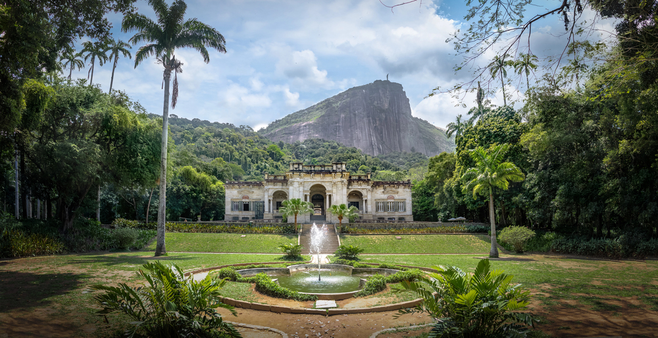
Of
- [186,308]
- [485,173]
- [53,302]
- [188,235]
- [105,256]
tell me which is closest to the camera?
[186,308]

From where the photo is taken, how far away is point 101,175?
18.7 m

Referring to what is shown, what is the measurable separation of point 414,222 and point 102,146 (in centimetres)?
2394

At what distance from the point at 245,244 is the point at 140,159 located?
9.05 m

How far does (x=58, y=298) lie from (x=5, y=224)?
11.8 meters

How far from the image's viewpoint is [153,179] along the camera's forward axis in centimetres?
2000

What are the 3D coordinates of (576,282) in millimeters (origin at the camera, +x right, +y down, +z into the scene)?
(7244, 3328, 9688)

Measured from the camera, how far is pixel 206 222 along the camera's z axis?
2961cm

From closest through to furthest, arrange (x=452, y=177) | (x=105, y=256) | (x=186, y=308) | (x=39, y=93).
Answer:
(x=186, y=308) → (x=39, y=93) → (x=105, y=256) → (x=452, y=177)

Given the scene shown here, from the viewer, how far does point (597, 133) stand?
1869 centimetres

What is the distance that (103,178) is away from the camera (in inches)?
742

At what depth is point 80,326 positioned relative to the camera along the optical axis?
5402 mm

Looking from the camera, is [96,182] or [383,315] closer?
[383,315]

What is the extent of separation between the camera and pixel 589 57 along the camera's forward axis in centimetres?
712

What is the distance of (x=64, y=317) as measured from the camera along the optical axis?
18.9ft

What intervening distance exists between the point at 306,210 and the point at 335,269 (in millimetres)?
14967

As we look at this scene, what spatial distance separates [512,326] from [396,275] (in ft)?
18.7

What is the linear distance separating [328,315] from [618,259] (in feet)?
58.9

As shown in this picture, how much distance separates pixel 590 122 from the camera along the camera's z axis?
60.2 ft

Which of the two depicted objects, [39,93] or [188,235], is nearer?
[39,93]

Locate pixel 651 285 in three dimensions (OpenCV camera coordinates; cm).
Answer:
(873, 317, 896)

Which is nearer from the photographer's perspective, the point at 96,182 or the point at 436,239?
the point at 96,182

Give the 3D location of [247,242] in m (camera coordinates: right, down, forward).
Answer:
(-5.91, 5.33, 24.02)
